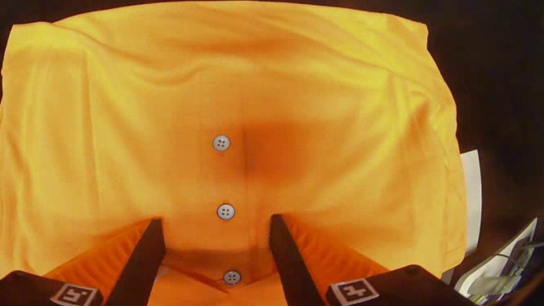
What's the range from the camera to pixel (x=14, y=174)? It's roughly 0.132 m from the lens.
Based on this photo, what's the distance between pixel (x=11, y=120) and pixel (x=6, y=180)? ~0.059 m
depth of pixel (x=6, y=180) Pixel (x=6, y=180) sits about 0.128 m away.
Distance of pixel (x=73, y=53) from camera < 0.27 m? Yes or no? yes
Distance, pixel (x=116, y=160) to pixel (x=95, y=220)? Estimated: 0.050 m.
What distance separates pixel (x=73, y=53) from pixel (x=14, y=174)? It's about 0.127 m.
